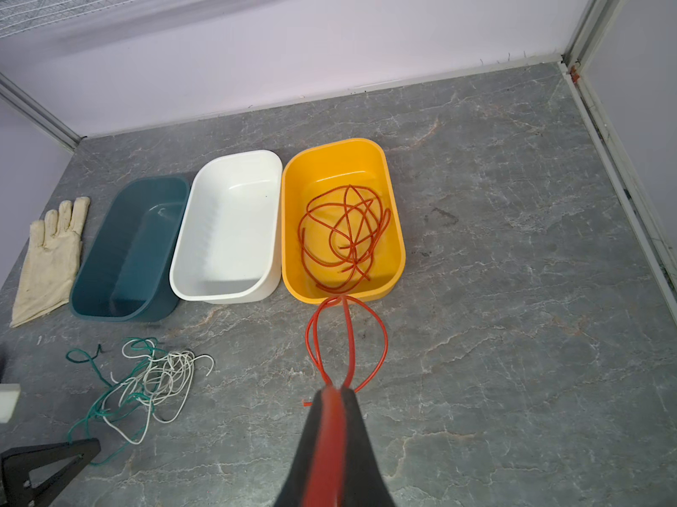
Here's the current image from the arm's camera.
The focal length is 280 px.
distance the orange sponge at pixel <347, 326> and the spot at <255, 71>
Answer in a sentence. This image doesn't seem to have an orange sponge in it.
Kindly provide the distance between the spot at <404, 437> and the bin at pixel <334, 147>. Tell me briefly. ~38.8 cm
